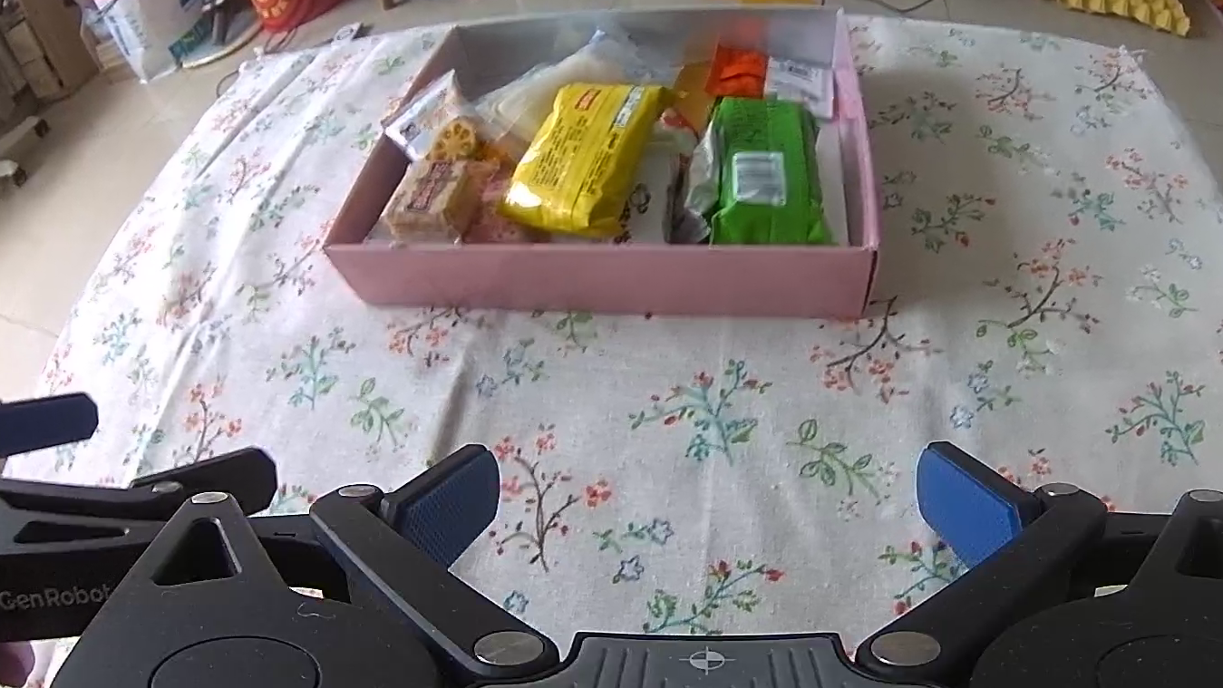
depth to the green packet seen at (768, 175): 28.4 centimeters.
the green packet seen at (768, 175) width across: 4.2 centimeters.
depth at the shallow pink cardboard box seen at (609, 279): 28.0 centimeters.
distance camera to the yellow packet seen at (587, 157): 28.1 centimeters.
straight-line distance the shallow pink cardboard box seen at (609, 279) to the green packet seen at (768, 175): 8.0 centimeters.
